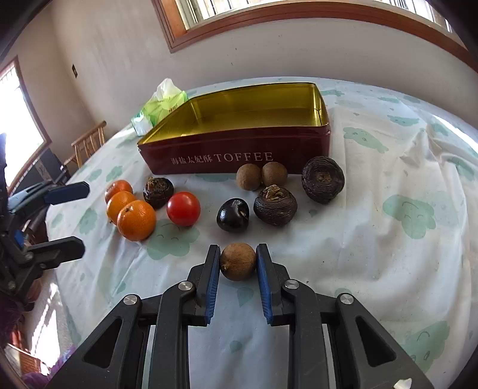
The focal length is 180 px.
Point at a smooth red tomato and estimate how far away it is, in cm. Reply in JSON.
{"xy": [183, 208], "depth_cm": 15.0}
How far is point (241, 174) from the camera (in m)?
0.167
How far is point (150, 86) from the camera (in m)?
0.913
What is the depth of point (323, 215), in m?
0.133
